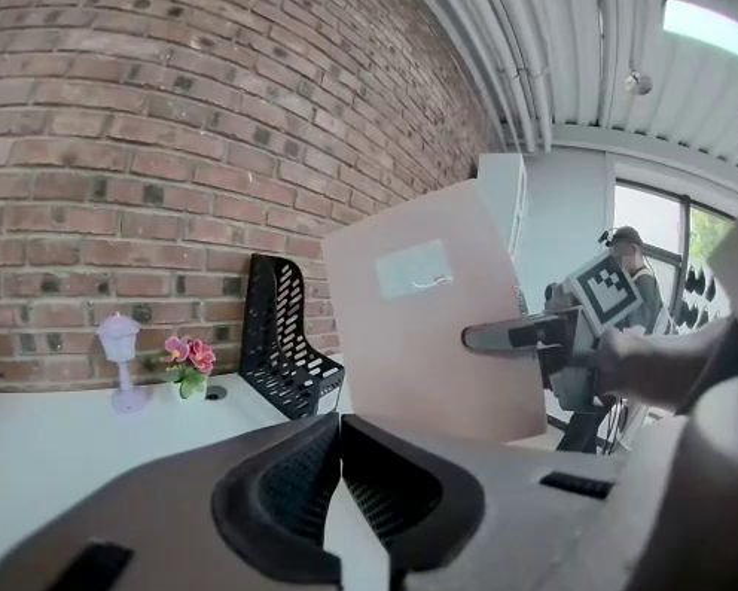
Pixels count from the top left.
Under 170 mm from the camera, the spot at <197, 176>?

nope

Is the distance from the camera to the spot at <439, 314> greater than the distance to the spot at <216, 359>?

nope

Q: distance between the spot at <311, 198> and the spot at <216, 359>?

The spot at <216, 359> lies at a distance from the spot at <311, 198> of about 479 mm.

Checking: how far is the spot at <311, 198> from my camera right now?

The spot at <311, 198> is at a depth of 556 mm.

